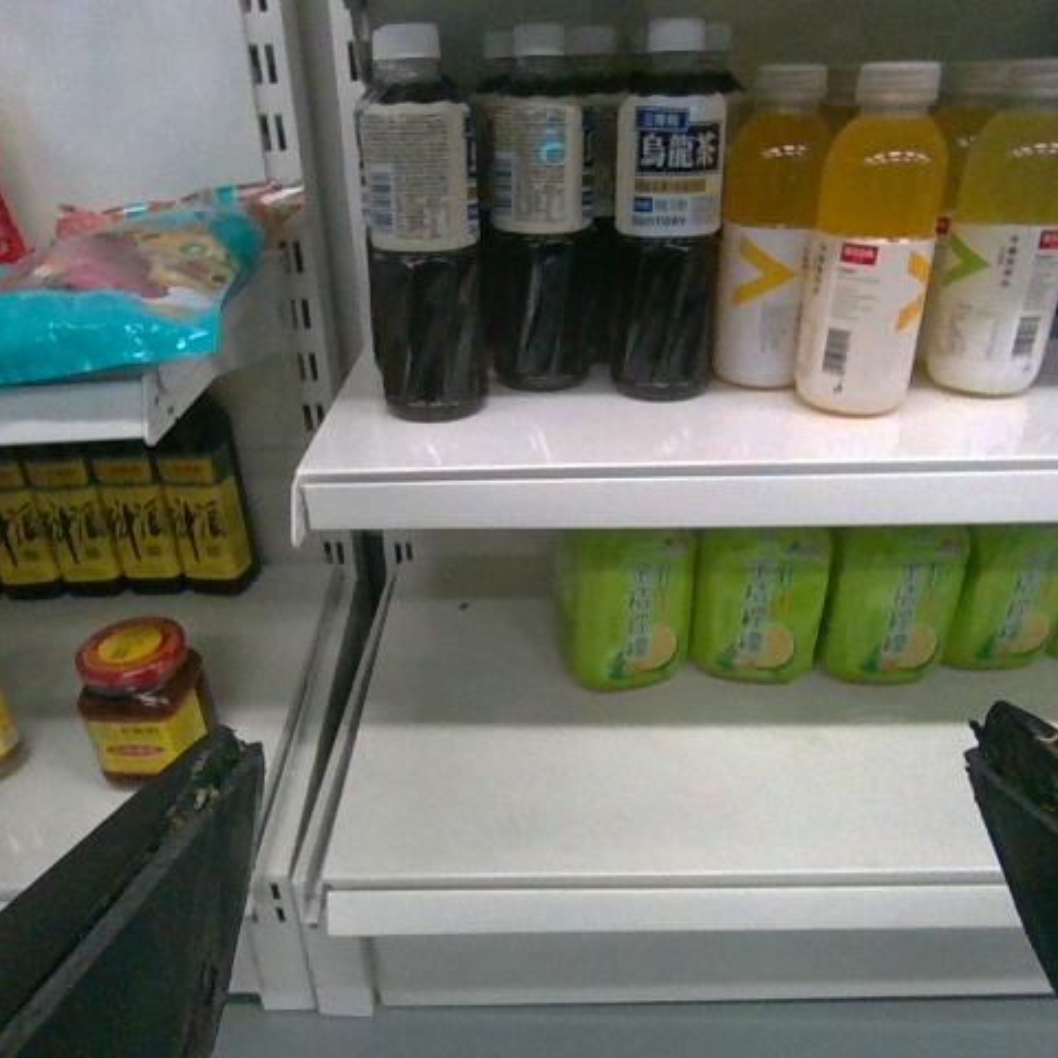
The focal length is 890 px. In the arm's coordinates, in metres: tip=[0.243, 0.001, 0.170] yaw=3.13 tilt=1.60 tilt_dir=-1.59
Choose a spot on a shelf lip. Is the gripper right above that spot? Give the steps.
Shelf lip: at (611, 474)
Going straight down, the gripper lands: below the picture
Offset right in the picture ≈ 0.040 m
Offset up in the picture ≈ 0.359 m
Picture right, in the arm's axes = (cos(yaw), sin(yaw)) = (cos(3.13), sin(3.13)) = (-1.000, 0.012)
Picture up, in the arm's axes = (-sin(yaw), cos(yaw)) = (-0.012, -1.000)
Move = offset right * picture right + offset up * picture up = 0.040 * (-1.000, 0.012) + 0.359 * (-0.012, -1.000) = (-0.044, -0.359) m
Target = tip + move = (0.243, 0.001) + (-0.044, -0.359) = (0.199, -0.358) m
Length of the move = sqrt((-0.044)^2 + (-0.359)^2) = 0.362 m
Lined up (within 0.02 m)? 0.362 >= 0.02, so no
